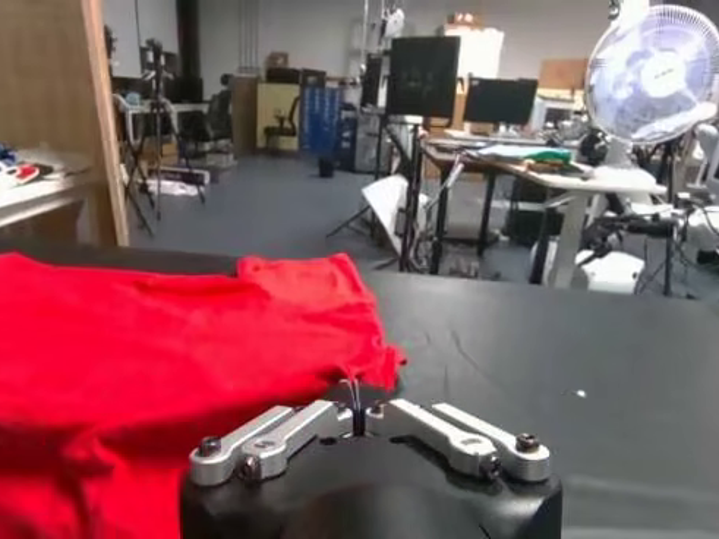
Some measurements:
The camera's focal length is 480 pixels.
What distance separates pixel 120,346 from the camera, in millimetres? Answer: 387 mm
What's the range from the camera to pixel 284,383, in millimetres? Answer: 354 mm
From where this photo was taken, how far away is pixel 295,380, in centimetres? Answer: 36.1 cm
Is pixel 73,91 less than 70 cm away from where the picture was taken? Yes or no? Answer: no
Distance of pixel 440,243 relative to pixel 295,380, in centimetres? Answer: 199.5 cm
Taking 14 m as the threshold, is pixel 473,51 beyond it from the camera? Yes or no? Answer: no
